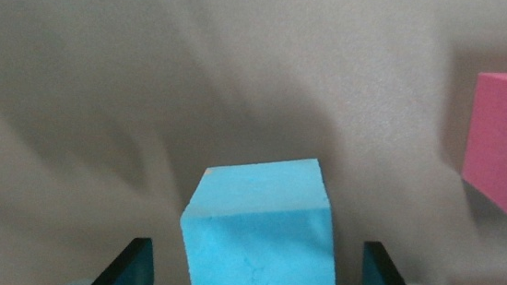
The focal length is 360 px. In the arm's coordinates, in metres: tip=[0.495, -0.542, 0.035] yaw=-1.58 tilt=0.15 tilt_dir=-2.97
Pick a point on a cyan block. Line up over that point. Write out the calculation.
Cyan block: at (261, 254)
Where the gripper would land: (258, 259)
Error right in the picture ≈ 0.002 m
Error up in the picture ≈ 0.016 m
Picture right, in the arm's axes = (cos(yaw), sin(yaw)) = (cos(-1.58), sin(-1.58)) = (-0.009, -1.000)
Picture up, in the arm's axes = (-sin(yaw), cos(yaw)) = (1.000, -0.009)
Move = error right · picture right + error up · picture up = 0.002 · (-0.009, -1.000) + 0.016 · (1.000, -0.009) = (0.016, -0.002) m
Target = tip + move = (0.495, -0.542) + (0.016, -0.002) = (0.511, -0.544) m
Length of the move = √(0.016² + (-0.002)²) = 0.016 m
Lined up already (within 0.02 m)? 0.016 < 0.02, so yes
